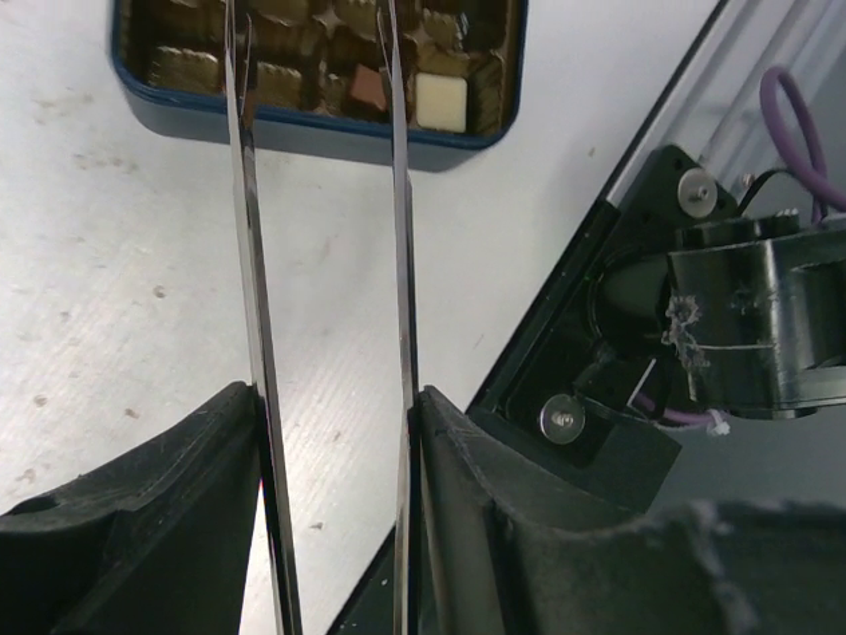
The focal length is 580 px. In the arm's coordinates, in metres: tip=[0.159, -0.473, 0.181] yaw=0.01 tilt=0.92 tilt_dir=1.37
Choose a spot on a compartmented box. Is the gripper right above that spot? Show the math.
Compartmented box: pixel (316, 46)
Going straight down, the gripper lands at: (268, 361)
Error right in the picture ≈ 0.018 m
Error up in the picture ≈ 0.151 m
Picture right, in the arm's axes = (cos(yaw), sin(yaw)) = (cos(0.01), sin(0.01)) = (1.000, 0.010)
Picture up, in the arm's axes = (-sin(yaw), cos(yaw)) = (-0.010, 1.000)
Move = error right · picture right + error up · picture up = 0.018 · (1.000, 0.010) + 0.151 · (-0.010, 1.000) = (0.016, 0.151) m
Target = tip + move = (0.159, -0.473) + (0.016, 0.151) = (0.175, -0.322) m
Distance to move = √(0.016² + 0.151²) = 0.152 m
Lined up (within 0.02 m)? 0.152 ≥ 0.02, so no
